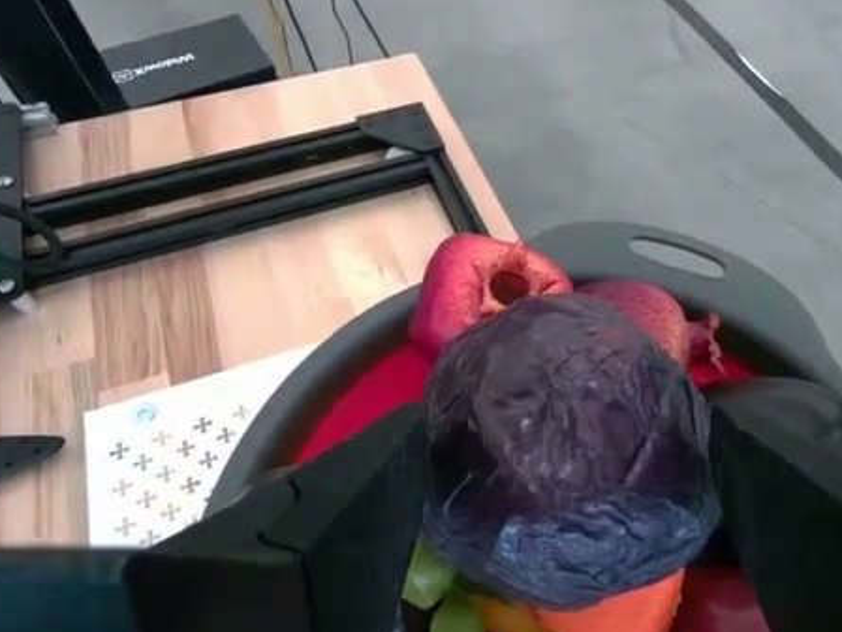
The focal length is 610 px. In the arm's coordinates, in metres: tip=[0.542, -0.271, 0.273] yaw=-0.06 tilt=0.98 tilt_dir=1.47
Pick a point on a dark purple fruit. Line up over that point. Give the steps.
Dark purple fruit: pixel (559, 433)
Where the gripper would land: (573, 427)
Error right in the picture: about -0.005 m
Error up in the picture: about -0.005 m
Picture right, in the arm's axes = (cos(yaw), sin(yaw)) = (cos(-0.06), sin(-0.06)) = (0.998, -0.060)
Picture up, in the arm's axes = (-sin(yaw), cos(yaw)) = (0.060, 0.998)
Move = error right * picture right + error up * picture up = -0.005 * (0.998, -0.060) + (-0.005) * (0.060, 0.998) = (-0.005, -0.005) m
New position = tip + move = (0.542, -0.271) + (-0.005, -0.005) = (0.537, -0.276) m
Distance to move = sqrt((-0.005)^2 + (-0.005)^2) = 0.007 m
Lined up before moving (within 0.02 m)? 0.007 < 0.02, so yes
